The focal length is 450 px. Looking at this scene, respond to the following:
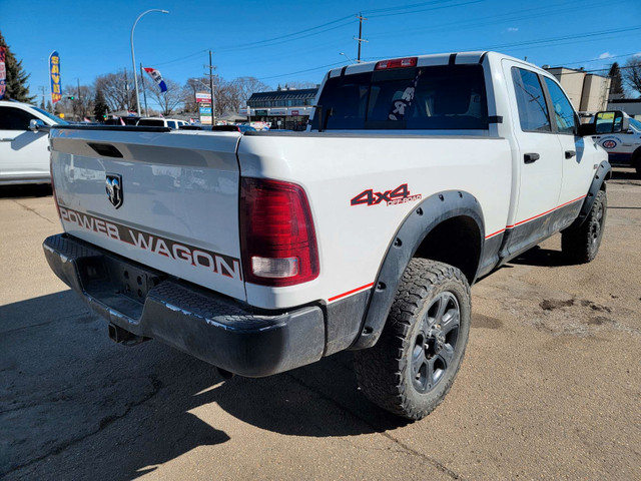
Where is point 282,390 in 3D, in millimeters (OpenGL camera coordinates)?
(-229, -912, -2732)

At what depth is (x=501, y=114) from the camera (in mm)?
3061

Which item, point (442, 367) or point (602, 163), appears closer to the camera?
point (442, 367)

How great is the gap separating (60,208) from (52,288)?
189cm

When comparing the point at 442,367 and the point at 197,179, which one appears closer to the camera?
the point at 197,179

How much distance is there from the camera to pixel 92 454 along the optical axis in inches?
86.2

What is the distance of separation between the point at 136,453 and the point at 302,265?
4.49 ft

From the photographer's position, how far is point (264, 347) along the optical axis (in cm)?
163

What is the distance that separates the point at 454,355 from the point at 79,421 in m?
2.12

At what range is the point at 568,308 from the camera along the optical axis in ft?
13.2

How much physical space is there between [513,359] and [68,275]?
113 inches

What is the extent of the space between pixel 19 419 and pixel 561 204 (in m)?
4.30

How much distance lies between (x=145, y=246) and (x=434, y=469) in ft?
5.65

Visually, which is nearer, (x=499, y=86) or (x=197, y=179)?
(x=197, y=179)

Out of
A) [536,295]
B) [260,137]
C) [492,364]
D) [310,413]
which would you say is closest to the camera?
[260,137]

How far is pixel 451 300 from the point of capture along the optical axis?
8.35 feet

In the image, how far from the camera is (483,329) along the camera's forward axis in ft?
11.8

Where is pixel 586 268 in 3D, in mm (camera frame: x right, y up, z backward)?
(3072, -318, -5184)

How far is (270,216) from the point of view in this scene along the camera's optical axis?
5.28ft

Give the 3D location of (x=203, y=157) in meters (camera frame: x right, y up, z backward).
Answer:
(-0.45, 0.32, -1.71)

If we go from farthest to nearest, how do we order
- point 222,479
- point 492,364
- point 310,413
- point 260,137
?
1. point 492,364
2. point 310,413
3. point 222,479
4. point 260,137

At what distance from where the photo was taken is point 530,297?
14.1 feet

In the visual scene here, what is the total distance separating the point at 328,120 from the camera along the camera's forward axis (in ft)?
13.4
